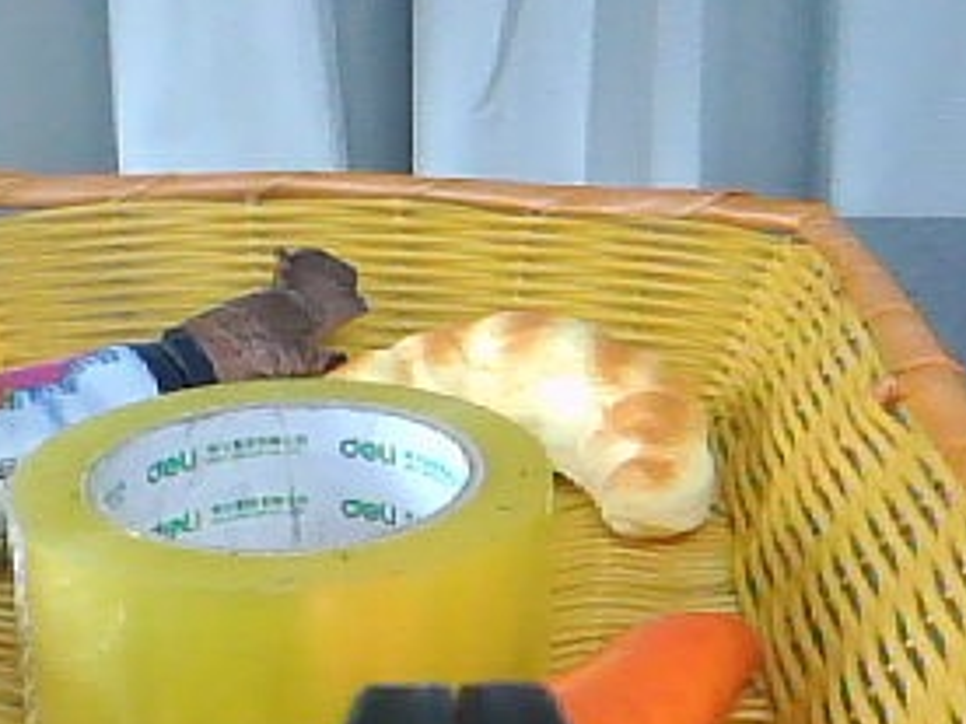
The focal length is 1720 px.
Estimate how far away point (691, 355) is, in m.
0.530
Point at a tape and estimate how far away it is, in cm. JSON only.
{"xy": [176, 501], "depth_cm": 38.4}
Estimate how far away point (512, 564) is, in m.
0.330
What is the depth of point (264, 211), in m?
0.541
